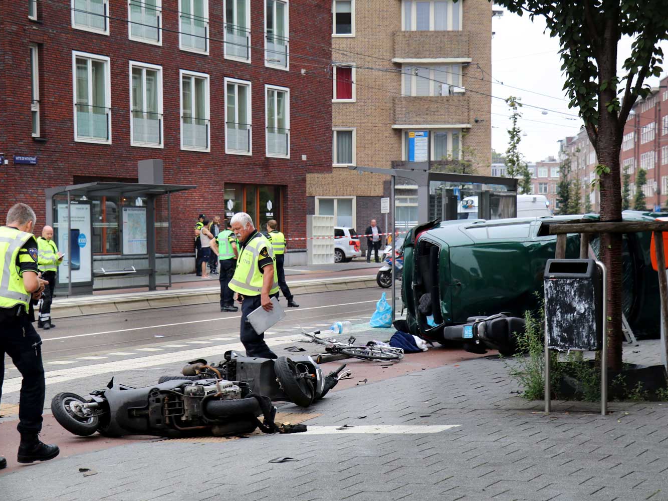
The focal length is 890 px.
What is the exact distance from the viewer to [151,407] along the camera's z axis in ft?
22.2

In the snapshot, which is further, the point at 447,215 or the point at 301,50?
the point at 301,50

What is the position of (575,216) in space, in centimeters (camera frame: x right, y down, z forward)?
(339, -48, 1242)

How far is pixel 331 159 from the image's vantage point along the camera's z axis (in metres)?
38.5

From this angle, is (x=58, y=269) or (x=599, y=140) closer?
(x=599, y=140)

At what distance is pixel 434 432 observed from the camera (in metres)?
6.15

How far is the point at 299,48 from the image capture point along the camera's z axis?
118 feet

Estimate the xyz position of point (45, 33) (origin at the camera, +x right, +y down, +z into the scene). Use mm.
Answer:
(-8487, -6384, 26150)

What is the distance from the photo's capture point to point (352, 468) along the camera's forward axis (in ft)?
16.9

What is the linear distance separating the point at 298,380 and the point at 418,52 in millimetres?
42701

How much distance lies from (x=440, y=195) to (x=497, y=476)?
15.3 metres

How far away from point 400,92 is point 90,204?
29.4 m

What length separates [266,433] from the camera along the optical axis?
22.2 feet

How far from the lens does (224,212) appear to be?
32965 mm

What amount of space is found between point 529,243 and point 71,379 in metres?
5.83

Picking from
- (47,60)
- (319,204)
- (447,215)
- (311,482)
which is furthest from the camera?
(319,204)

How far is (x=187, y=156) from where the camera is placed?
31.3 metres

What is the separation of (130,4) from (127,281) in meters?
10.9

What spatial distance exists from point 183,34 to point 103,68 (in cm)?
377

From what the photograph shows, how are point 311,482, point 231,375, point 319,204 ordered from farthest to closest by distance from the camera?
point 319,204 > point 231,375 > point 311,482

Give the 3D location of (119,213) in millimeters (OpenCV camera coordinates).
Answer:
(-5511, -946, 22802)

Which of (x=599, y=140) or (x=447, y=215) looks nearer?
(x=599, y=140)

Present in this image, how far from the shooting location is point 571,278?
648cm
